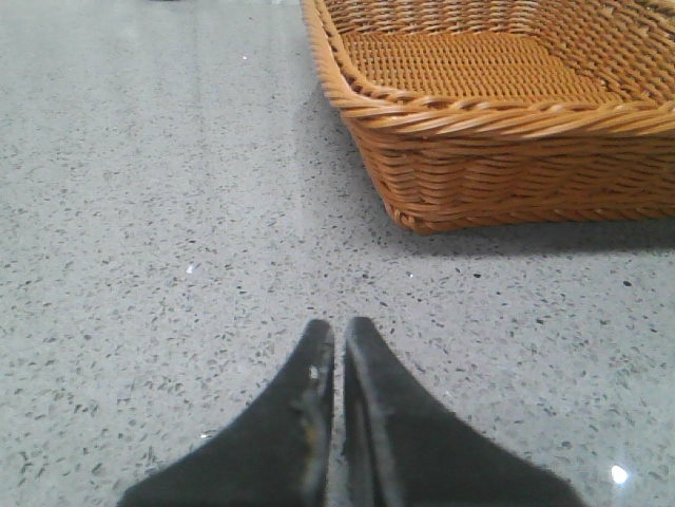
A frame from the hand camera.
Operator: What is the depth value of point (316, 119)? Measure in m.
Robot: 0.329 m.
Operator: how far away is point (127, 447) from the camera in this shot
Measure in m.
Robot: 0.144 m.
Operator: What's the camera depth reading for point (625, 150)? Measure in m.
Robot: 0.186 m.
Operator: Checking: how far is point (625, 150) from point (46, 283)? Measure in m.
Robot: 0.217 m.
